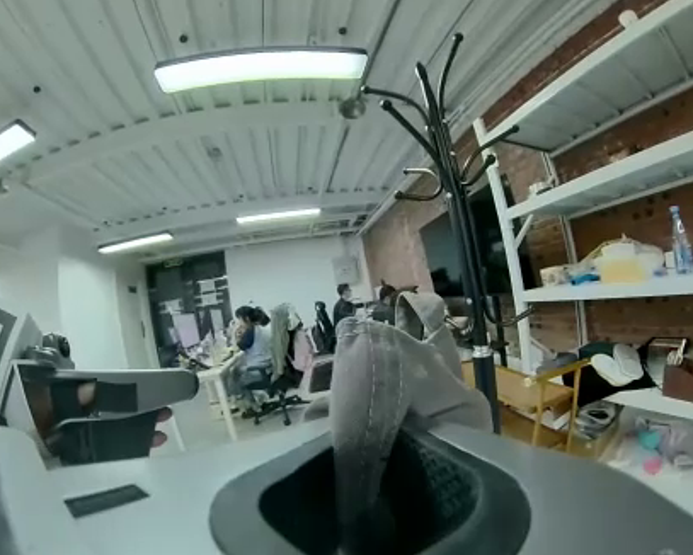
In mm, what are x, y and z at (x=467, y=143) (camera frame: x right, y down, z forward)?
(1106, -1285, 2125)

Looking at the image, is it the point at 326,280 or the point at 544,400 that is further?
the point at 326,280

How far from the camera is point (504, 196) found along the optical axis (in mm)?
1146

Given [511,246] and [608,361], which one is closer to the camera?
[608,361]

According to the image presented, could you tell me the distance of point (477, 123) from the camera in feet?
3.933

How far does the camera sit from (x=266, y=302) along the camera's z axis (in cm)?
510.4

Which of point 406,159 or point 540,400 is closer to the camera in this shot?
point 540,400

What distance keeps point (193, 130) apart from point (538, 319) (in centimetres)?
309.6

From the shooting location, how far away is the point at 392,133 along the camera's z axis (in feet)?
8.796

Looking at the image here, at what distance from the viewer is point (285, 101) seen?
1.996 metres

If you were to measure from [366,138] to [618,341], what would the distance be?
2.956 meters

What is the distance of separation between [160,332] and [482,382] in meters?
6.247

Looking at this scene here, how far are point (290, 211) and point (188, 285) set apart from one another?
303.1 centimetres

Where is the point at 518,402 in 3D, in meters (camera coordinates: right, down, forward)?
(0.607, 0.448, 0.734)

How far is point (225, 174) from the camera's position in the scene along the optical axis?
9.788ft

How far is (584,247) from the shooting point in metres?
1.176

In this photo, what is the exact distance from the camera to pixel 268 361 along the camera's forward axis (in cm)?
248.9

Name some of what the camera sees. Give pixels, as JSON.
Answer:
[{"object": "cap", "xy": [377, 370]}]
